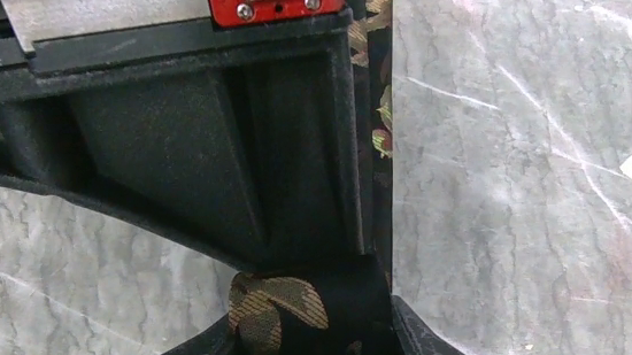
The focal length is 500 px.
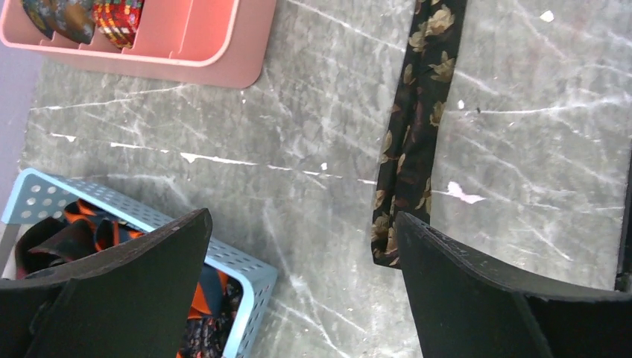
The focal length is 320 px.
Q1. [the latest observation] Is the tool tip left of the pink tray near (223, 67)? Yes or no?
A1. no

